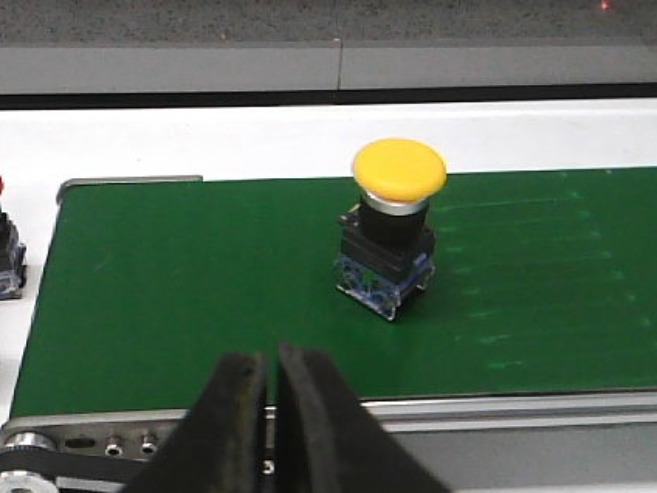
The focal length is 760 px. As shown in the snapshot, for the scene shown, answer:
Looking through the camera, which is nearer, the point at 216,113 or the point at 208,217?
the point at 208,217

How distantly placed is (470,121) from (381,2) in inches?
4.59

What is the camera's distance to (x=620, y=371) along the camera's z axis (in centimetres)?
33.4

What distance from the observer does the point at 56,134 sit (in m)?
0.555

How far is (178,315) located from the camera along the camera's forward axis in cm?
34.3

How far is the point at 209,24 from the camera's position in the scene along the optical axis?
543 mm

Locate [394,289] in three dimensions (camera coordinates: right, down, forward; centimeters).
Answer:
(2.8, 1.8, 33.1)

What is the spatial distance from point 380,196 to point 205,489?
23.1 centimetres

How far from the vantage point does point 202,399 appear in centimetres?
9.8

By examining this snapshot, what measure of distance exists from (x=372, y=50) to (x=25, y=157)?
26.9cm

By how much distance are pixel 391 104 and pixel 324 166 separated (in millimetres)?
99

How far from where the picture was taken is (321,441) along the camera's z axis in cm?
8.7

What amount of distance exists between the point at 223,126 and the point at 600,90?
0.302 m

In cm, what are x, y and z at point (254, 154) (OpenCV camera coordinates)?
(-5.3, -6.7, 54.8)

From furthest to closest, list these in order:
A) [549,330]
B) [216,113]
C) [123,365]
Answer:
[216,113], [549,330], [123,365]

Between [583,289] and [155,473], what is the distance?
1.054 feet

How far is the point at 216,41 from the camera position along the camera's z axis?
21.82 inches

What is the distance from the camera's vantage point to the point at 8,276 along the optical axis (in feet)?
1.380

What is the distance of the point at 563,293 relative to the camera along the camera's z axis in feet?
1.200

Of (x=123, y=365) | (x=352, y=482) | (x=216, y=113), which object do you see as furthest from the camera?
(x=216, y=113)

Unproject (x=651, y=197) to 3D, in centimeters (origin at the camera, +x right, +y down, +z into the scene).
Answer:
(17.1, -2.6, 42.2)

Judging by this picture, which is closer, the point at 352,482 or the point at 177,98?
the point at 352,482

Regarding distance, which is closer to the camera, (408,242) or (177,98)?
(408,242)
